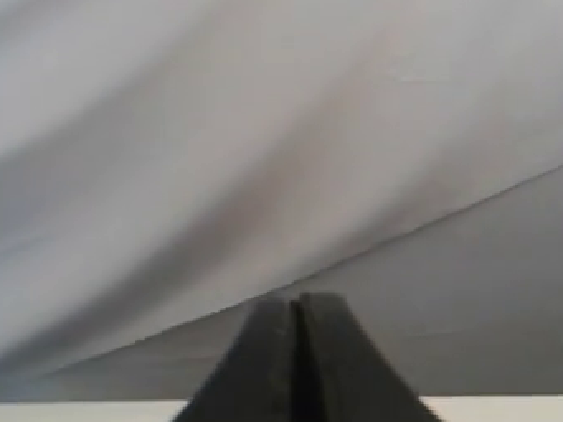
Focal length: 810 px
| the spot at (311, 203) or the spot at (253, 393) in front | The spot at (253, 393). |
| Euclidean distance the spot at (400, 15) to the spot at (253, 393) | 107.2 centimetres. |
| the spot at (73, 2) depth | 109.3 centimetres. |
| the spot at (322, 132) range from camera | 115.0 centimetres. |
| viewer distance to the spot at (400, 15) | 110.6 centimetres. |
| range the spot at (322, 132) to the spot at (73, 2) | 38.5 centimetres. |
